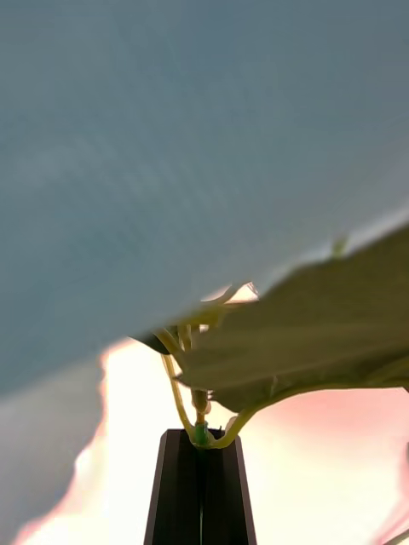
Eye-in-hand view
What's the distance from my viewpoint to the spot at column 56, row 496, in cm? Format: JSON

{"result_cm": 38}

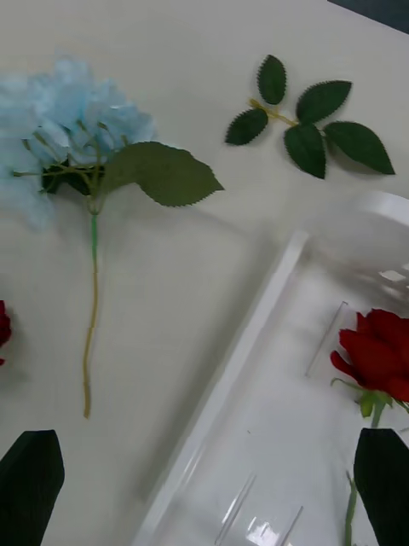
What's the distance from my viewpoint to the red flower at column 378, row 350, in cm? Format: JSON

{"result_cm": 23}

